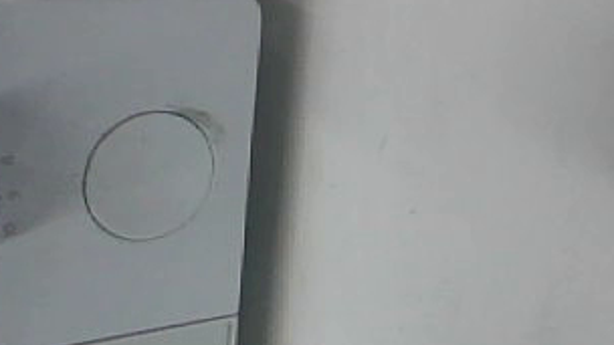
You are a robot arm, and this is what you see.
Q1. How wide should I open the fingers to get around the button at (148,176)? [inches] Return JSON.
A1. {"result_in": 1.4}

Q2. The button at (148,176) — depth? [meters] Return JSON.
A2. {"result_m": 0.254}

